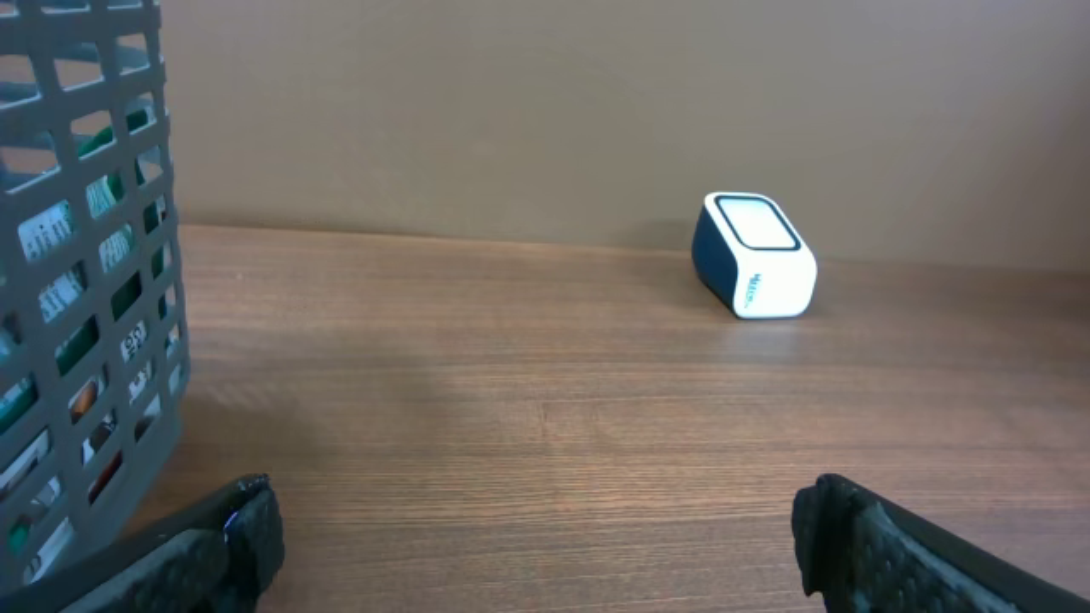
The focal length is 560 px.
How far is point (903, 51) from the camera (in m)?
0.575
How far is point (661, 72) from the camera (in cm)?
56.2
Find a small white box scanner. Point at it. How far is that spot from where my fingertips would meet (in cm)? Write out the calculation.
Where the fingertips would meet: at (541, 503), depth ≈ 9.5 cm
Small white box scanner: at (755, 261), depth ≈ 51.3 cm
Ahead = object depth − fingertip depth = 51.3 − 9.5 = 41.8 cm
Right of the fingertips ≈ 19.5 cm
Down from the fingertips ≈ -7.7 cm
Straight-line distance = √(ahead² + right² + down²) = √(41.8² + 19.5² + (-7.7)²) = 46.8 cm
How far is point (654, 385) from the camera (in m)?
0.426
